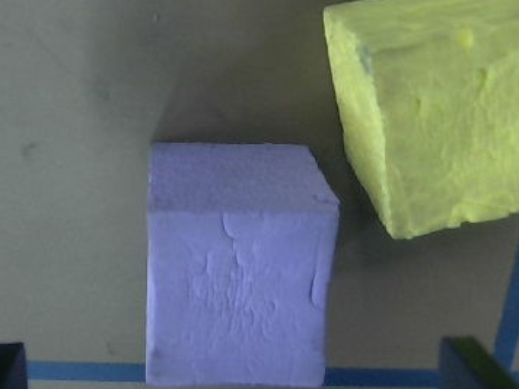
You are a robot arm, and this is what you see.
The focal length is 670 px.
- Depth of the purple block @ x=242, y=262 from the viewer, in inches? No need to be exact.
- 8 inches
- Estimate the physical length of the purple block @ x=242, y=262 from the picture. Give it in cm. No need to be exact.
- 8 centimetres
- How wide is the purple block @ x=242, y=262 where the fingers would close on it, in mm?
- 55 millimetres
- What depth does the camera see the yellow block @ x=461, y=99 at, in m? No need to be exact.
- 0.19 metres
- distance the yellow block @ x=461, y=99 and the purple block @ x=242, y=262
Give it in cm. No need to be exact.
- 8 centimetres
